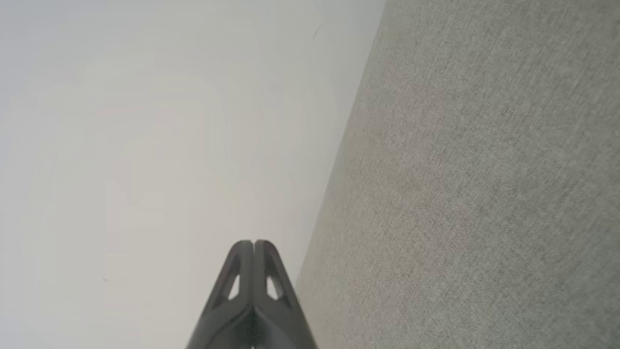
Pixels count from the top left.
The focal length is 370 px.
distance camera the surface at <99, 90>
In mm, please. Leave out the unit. 514
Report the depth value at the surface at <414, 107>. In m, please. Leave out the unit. 0.247
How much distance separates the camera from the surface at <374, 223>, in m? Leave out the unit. 0.266
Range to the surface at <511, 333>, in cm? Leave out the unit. 15.7
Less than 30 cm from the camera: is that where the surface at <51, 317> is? no
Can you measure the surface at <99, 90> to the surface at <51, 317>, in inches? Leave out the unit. 16.6
